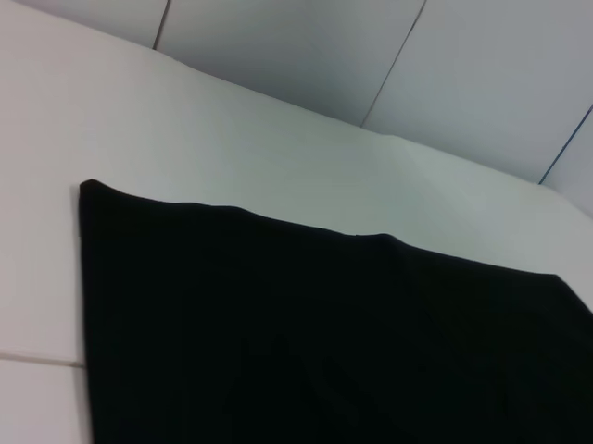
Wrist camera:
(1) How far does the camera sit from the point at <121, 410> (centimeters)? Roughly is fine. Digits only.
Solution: 25
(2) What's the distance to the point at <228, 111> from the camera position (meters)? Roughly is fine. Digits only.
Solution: 0.68
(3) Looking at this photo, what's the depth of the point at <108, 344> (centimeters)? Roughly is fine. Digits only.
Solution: 28
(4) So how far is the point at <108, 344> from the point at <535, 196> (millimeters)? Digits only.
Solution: 854
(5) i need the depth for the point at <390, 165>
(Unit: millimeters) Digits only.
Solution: 774
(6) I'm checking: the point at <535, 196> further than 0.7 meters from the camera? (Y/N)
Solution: Y
